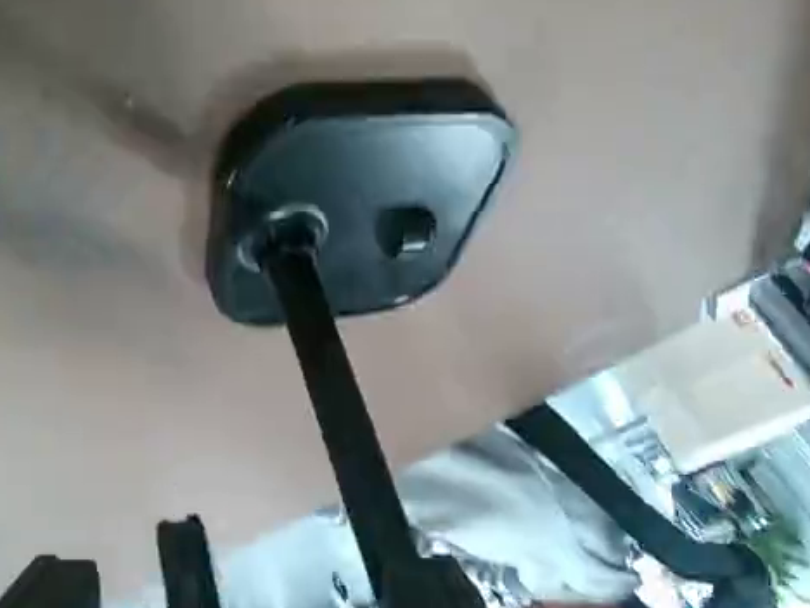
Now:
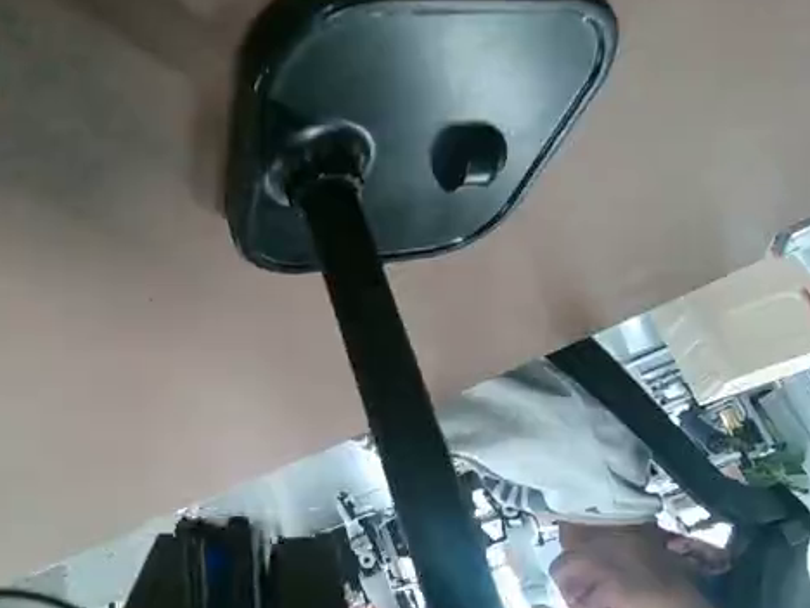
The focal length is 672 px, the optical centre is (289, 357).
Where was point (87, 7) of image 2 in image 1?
[99, 126]
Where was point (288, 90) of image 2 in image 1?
[255, 183]
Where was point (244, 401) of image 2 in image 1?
[230, 462]
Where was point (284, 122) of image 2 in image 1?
[252, 206]
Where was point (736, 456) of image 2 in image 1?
[730, 529]
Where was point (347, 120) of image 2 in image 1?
[304, 204]
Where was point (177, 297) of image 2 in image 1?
[167, 360]
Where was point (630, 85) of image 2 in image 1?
[541, 174]
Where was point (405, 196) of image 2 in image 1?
[358, 267]
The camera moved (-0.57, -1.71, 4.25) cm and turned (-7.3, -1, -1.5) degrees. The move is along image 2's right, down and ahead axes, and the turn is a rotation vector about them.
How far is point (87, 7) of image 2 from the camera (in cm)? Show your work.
Match in image 1: (99, 126)
Lens distortion: small
With the camera's turn undone = (99, 126) rotated by (7.3, 1, 1.5) degrees = (109, 22)
Shift in x = 109 - 87 = 22 px
Pixels from centre = 109 - 289 = -180 px
Depth = (focal length * move right - pixels from centre * move ahead) / shift = (672 * (-0.57) - (-180) * 4.25) / 22 = (-383.04 - (-765)) / 22 = 381.96 / 22 = 17.4 cm
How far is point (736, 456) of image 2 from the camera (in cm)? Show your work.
Match in image 1: (730, 529)
Lens distortion: small
With the camera's turn undone = (730, 529) rotated by (7.3, 1, 1.5) degrees = (732, 453)
Shift in x = 732 - 736 = -4 px, too small to triangulate
Depth ≈ 571.1 cm
